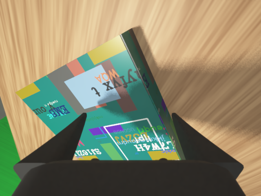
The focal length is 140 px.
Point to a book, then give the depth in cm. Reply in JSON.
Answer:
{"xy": [108, 104], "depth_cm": 14.9}

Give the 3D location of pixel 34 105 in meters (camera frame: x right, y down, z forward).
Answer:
(-0.129, 0.010, 0.188)

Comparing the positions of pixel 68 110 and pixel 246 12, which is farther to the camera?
pixel 68 110

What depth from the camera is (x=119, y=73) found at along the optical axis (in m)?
0.125

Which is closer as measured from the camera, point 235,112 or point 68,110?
point 235,112

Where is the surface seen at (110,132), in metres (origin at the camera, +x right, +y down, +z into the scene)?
(-0.025, 0.042, 0.174)

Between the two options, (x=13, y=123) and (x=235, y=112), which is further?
(x=13, y=123)

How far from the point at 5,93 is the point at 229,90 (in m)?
0.338

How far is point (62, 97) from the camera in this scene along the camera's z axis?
0.536 feet

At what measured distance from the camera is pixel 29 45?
0.176 metres

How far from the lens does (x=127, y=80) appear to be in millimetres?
126

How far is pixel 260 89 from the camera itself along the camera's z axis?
0.428 feet

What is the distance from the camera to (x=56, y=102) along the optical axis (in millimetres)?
171

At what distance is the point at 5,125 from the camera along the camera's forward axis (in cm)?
107.0

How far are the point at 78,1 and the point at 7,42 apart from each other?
4.91 inches

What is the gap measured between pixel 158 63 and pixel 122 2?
0.207 ft

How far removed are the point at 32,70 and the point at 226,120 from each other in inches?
10.20

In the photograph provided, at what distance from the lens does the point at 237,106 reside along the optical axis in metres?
0.146
